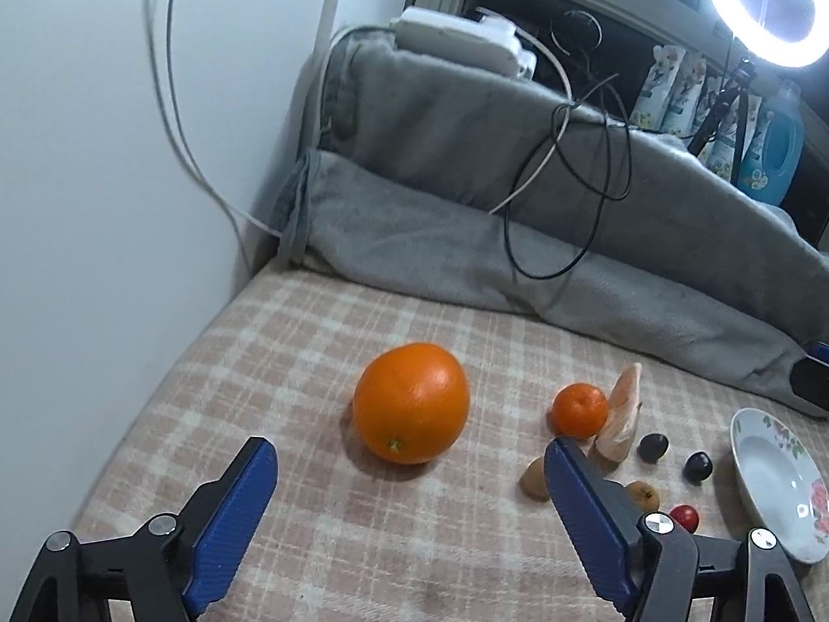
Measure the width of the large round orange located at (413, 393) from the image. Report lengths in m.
~0.062 m.

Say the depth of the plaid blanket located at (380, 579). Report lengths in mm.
~167 mm.

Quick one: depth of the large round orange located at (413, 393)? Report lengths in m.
~0.199 m.

